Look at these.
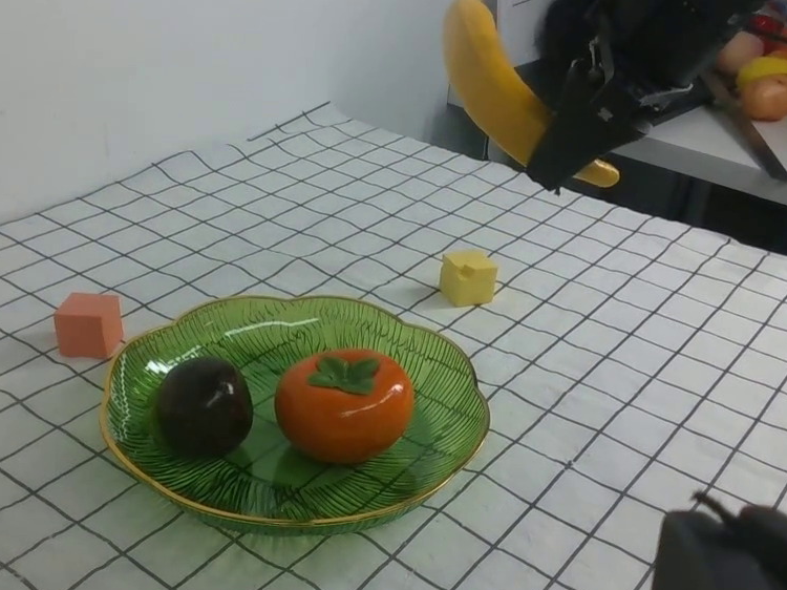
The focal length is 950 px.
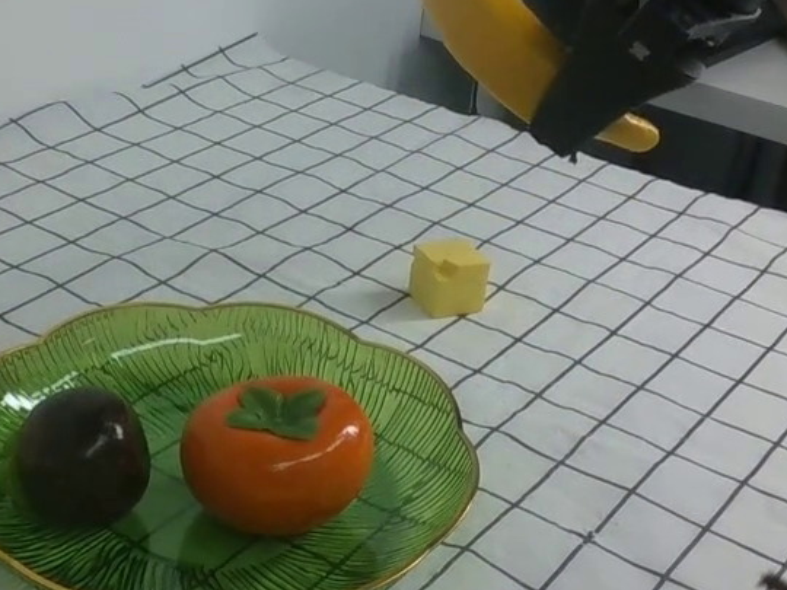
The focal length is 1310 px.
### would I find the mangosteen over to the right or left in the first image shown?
left

